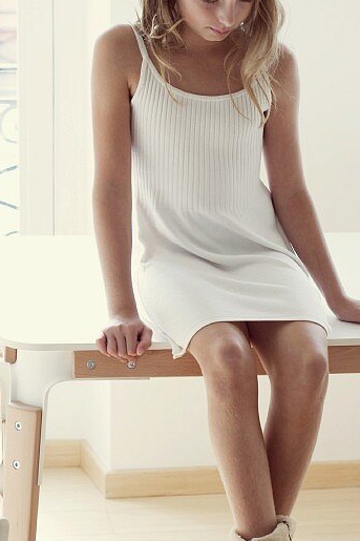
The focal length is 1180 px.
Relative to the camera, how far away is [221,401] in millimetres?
1722

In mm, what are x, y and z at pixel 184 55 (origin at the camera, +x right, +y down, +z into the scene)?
(7, -370, 2030)

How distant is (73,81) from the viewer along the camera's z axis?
129 inches

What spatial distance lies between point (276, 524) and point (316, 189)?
156 cm

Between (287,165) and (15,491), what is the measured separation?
733 millimetres

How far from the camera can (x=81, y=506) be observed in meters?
3.12

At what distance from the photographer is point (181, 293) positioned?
1.83 meters

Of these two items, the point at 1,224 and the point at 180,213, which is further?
the point at 1,224

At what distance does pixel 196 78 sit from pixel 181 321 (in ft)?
1.53

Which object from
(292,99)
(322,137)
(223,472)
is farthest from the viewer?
(322,137)

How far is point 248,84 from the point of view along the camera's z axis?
2.01 m

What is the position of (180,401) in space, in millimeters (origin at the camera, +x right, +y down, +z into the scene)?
(-1, 352, 3189)

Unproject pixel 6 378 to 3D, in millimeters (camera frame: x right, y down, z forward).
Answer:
(-314, 196, 2138)

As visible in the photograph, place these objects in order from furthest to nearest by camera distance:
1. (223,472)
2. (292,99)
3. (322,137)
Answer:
(322,137) > (292,99) > (223,472)

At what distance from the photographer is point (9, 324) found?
1.82 meters

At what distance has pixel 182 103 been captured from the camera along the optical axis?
78.4 inches

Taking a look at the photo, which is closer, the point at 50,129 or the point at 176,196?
the point at 176,196

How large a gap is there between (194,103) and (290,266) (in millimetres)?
317

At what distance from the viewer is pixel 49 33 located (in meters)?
3.25

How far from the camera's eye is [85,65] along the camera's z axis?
328 centimetres

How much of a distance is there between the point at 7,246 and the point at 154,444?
3.07 ft

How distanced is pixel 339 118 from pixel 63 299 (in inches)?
54.0

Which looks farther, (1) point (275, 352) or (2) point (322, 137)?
(2) point (322, 137)
